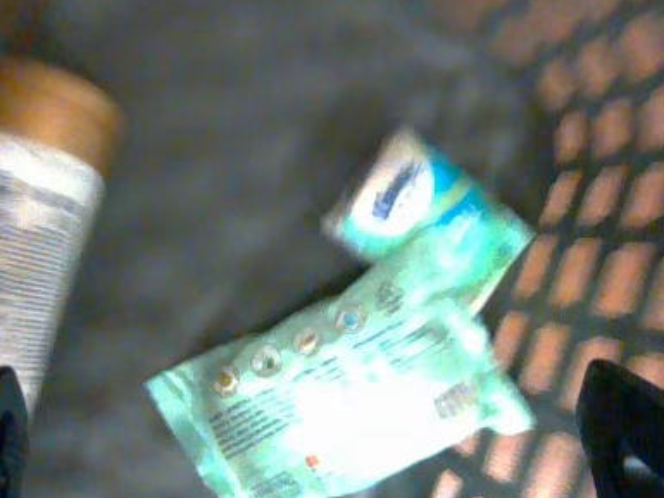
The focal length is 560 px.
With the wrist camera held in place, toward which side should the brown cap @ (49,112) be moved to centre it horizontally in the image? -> Right
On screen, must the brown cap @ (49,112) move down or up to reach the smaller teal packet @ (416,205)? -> Down
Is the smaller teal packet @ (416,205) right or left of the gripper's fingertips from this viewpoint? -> Right
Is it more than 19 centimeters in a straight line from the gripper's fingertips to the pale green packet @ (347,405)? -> No
